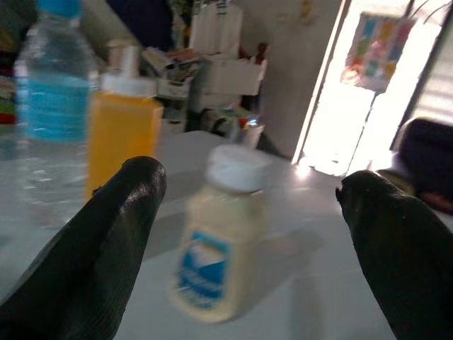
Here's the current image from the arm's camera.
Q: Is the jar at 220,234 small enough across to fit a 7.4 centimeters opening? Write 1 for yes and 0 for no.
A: 1
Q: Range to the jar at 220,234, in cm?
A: about 19 centimeters
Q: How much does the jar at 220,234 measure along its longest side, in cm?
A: about 14 centimeters
